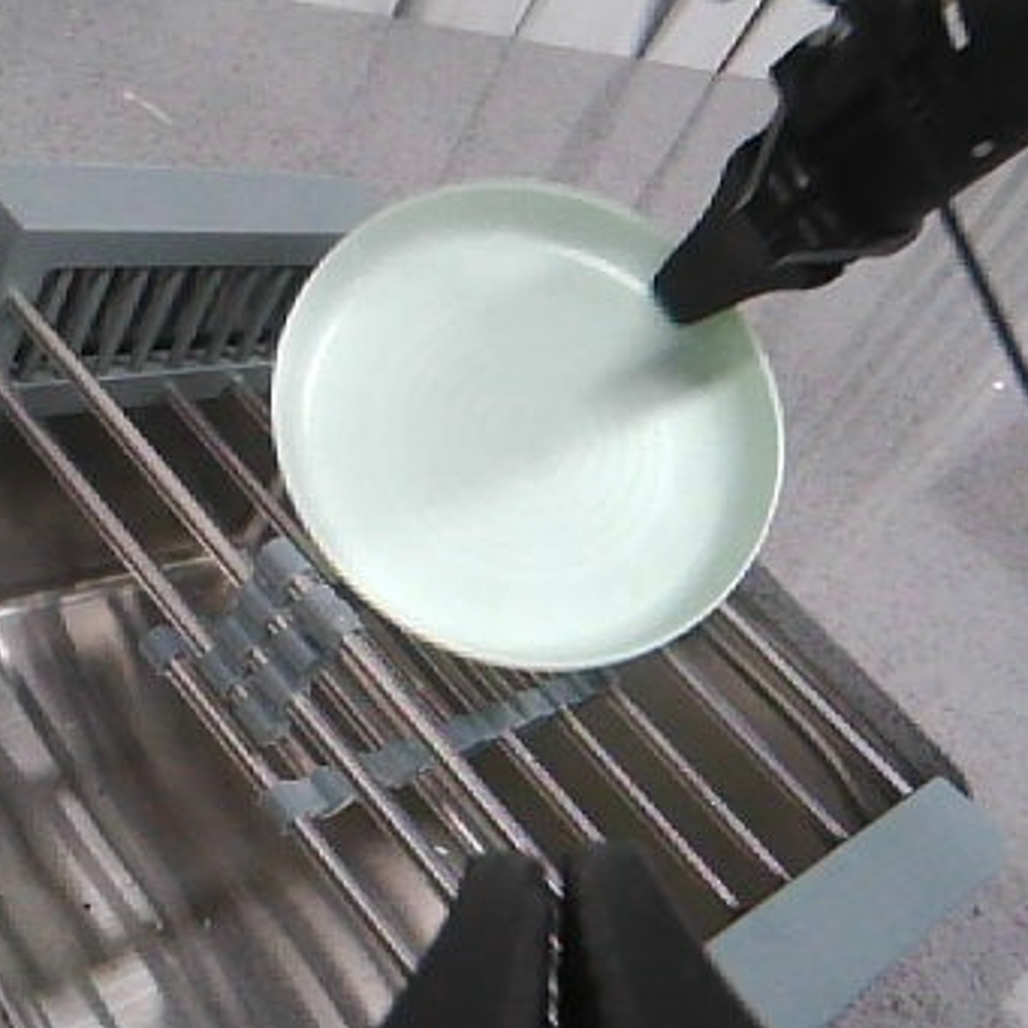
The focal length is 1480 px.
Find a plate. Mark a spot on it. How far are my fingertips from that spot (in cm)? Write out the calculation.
Where the fingertips would meet: at (544, 972), depth ≈ 12.0 cm
Plate: at (532, 465), depth ≈ 49.9 cm
Forward = object depth − fingertip depth = 49.9 − 12.0 = 37.9 cm
Right of the fingertips ≈ -0.4 cm
Down from the fingertips ≈ -7.6 cm
Distance = √(forward² + right² + down²) = √(37.9² + (-0.4)² + (-7.6)²) = 38.7 cm
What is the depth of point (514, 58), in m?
0.88
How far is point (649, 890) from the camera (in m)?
0.11
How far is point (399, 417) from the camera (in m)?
0.49
